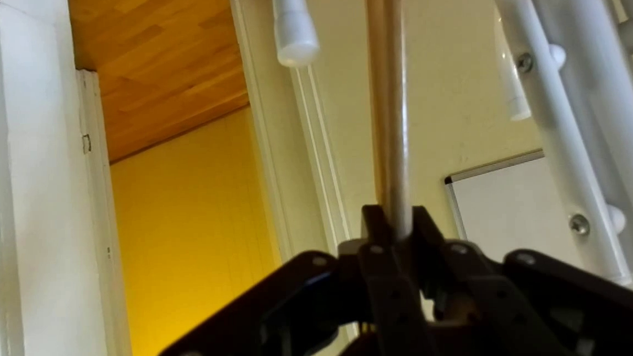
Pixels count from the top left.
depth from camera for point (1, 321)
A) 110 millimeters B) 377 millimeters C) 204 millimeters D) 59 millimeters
B)
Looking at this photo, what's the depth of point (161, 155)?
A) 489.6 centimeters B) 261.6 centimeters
B)
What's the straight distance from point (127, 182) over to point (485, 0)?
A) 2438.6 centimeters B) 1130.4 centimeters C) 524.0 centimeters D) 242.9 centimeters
D)
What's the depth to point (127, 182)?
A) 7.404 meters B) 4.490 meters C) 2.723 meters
C)
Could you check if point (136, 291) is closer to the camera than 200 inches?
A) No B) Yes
B)
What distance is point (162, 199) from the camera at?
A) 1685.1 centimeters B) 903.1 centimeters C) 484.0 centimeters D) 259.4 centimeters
D)
